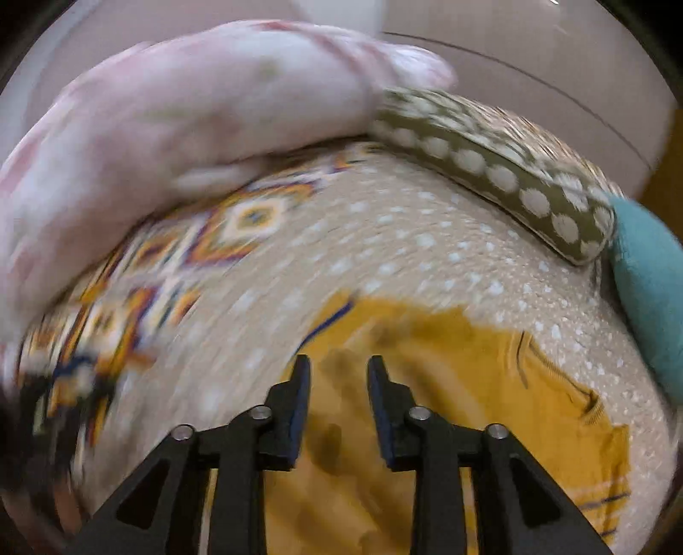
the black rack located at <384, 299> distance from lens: No black rack in this image
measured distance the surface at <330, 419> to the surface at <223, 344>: 11.2 centimetres
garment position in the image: <478, 384>
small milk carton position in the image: Not in frame
